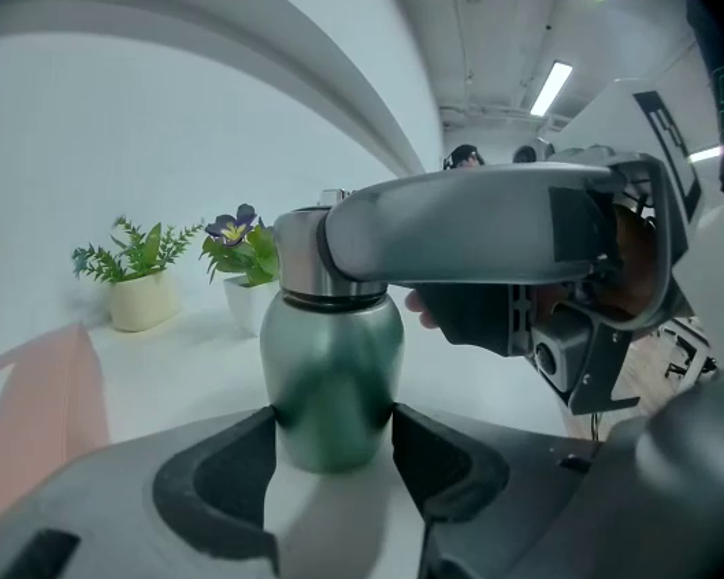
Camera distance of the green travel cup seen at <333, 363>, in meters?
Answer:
Close to 0.068 m.
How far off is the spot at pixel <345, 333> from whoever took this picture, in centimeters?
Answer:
It's about 6.9 cm away.
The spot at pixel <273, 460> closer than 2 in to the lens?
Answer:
No
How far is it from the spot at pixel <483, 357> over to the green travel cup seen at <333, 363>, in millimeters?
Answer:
Close to 225 mm.
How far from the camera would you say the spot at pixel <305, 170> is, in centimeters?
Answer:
I'd say 65.8 cm.
